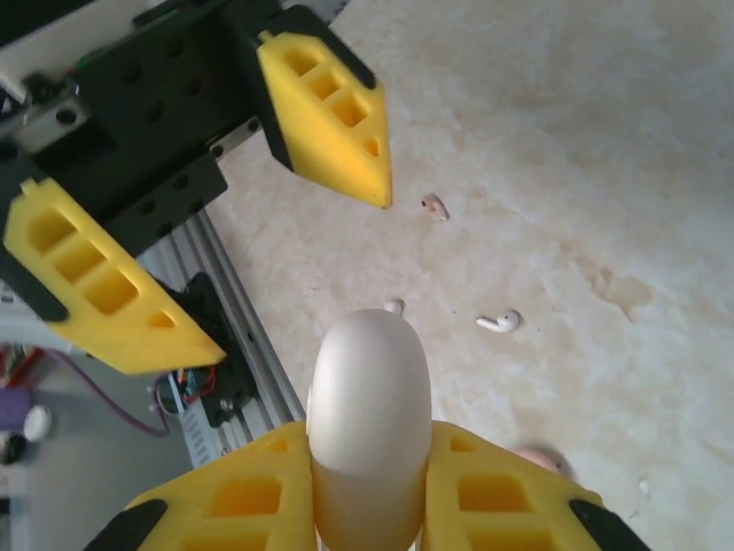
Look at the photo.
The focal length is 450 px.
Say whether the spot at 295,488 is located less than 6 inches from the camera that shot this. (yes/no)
Yes.
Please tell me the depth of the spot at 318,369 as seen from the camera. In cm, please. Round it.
It's roughly 8 centimeters from the lens.
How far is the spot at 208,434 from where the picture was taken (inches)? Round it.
About 20 inches from the camera.
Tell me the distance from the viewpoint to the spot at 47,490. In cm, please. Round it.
64 centimeters from the camera.
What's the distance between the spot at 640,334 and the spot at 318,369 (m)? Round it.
About 0.30 meters apart.
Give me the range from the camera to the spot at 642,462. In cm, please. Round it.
About 29 centimeters from the camera.
